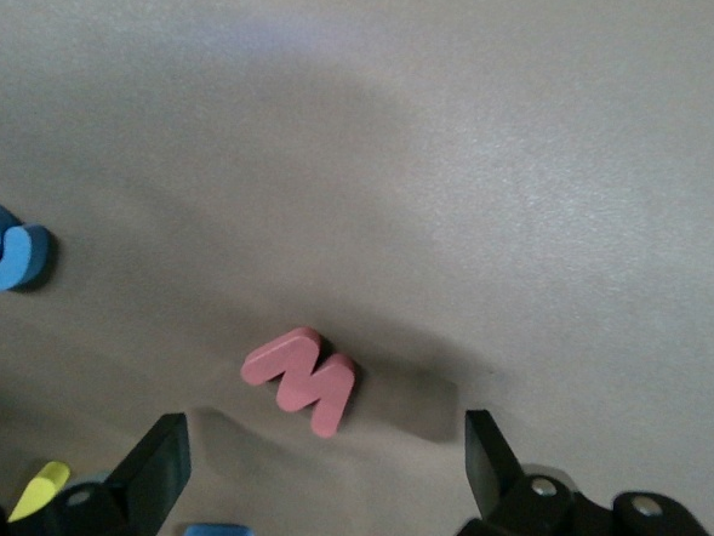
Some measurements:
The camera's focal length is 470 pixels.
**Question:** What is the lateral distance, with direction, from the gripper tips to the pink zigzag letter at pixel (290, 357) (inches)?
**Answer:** Left 0.4 inches

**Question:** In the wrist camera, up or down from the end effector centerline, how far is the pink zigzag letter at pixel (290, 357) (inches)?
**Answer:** Up 1.2 inches

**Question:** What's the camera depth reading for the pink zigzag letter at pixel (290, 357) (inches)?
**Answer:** 5.5 inches

